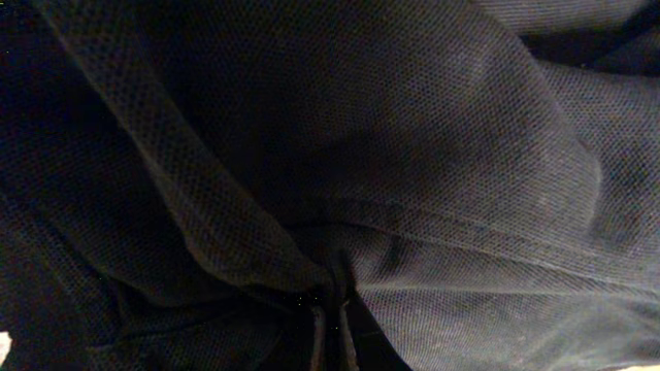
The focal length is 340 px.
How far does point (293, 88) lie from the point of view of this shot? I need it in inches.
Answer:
around 3.1 in
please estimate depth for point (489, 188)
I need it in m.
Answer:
around 0.091 m
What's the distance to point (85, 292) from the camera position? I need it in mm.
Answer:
around 82 mm
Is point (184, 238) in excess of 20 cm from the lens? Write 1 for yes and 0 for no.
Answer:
0
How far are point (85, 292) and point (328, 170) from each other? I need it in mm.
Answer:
around 68 mm
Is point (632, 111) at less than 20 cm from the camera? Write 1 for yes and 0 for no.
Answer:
1
